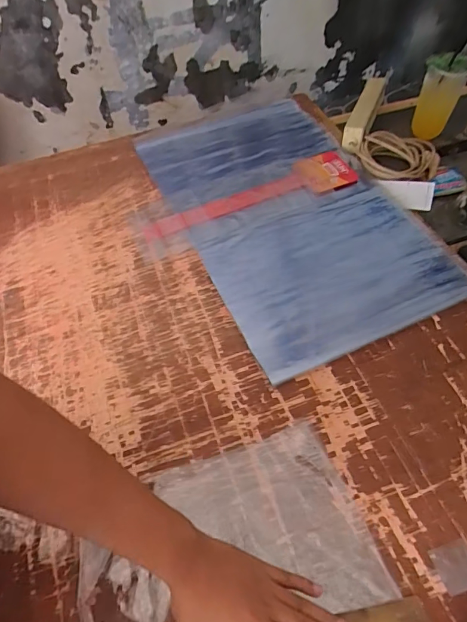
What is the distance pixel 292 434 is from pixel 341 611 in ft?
0.639

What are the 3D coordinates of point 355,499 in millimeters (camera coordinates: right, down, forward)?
(147, 226, 521)

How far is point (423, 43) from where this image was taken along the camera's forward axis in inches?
60.91

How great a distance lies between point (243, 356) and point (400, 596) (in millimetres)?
336

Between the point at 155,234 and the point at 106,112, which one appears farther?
the point at 106,112

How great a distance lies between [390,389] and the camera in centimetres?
60.4

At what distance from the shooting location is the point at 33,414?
36.1 cm

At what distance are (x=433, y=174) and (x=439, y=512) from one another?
647 millimetres

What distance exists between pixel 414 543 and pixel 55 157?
0.947 meters

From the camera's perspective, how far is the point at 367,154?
90.4 cm

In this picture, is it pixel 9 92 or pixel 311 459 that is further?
pixel 9 92

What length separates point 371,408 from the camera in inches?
23.17

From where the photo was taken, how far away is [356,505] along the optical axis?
517mm

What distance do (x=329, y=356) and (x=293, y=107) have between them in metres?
0.648

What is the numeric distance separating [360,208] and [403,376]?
0.340 meters

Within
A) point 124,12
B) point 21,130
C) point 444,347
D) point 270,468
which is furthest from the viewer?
point 21,130

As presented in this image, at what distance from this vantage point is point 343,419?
0.581 m

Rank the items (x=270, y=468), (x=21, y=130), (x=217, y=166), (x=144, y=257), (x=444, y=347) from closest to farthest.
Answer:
(x=270, y=468) < (x=444, y=347) < (x=144, y=257) < (x=217, y=166) < (x=21, y=130)

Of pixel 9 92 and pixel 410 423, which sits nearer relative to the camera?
pixel 410 423

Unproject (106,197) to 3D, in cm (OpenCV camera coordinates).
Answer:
(-25.2, -22.6, 86.1)

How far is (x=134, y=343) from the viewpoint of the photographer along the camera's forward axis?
0.659m

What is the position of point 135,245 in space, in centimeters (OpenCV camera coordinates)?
(-17.5, -11.7, 77.6)

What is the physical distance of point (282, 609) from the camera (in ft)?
1.422
